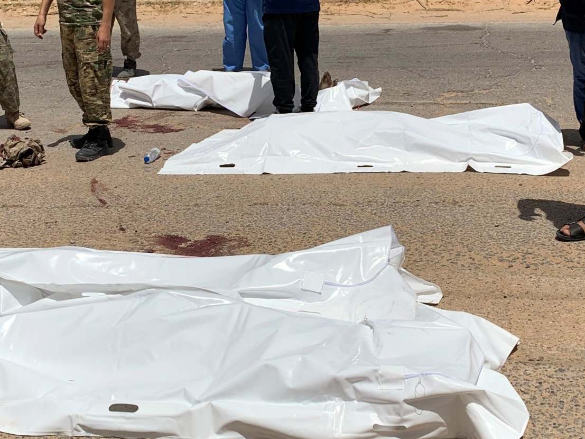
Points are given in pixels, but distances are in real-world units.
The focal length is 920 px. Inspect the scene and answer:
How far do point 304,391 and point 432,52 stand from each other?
8.19m

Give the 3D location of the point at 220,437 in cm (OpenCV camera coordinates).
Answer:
(-24, 72, 308)

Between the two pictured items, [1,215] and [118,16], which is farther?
[118,16]

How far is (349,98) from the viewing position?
7.78 meters

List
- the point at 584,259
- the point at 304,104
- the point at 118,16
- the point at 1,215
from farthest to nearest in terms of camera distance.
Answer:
the point at 118,16, the point at 304,104, the point at 1,215, the point at 584,259

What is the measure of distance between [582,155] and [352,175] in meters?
1.60

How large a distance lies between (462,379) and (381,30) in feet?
33.7

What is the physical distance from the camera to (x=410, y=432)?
2.99m

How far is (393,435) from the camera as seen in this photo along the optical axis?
9.80 ft

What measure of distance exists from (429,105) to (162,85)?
7.84 feet

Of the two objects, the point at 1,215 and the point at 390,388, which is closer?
the point at 390,388

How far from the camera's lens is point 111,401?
3.17 meters

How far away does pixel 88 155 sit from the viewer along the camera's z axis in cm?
655

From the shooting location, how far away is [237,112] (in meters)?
7.81

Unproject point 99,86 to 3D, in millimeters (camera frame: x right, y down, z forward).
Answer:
(-1373, -948, 6514)

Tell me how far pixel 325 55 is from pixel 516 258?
6702 millimetres

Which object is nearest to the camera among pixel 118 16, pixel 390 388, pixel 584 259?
pixel 390 388

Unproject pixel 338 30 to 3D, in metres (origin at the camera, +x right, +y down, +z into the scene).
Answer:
(0.66, -2.68, 12.85)

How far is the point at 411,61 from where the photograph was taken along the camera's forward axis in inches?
399

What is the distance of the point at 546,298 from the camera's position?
4.04 metres

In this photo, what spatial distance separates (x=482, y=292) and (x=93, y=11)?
3764 mm

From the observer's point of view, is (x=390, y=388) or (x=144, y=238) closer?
(x=390, y=388)

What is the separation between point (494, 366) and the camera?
3372 millimetres
